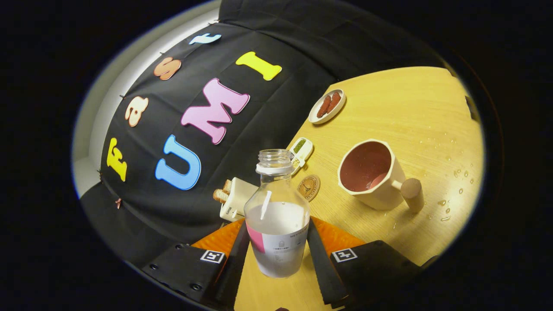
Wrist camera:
- camera-to-spot at pixel <215, 251> distance: 69 millimeters
- depth reading for the spot at pixel <360, 249>: 66 millimeters
- the spot at pixel <338, 247> vs the spot at pixel <167, 207> nearer: the spot at pixel <338, 247>
- line length the spot at pixel <167, 207> to the spot at pixel <161, 182>: 206 millimeters
- the spot at pixel <161, 182> rearward offset from the spot at pixel <268, 174>: 525 millimeters
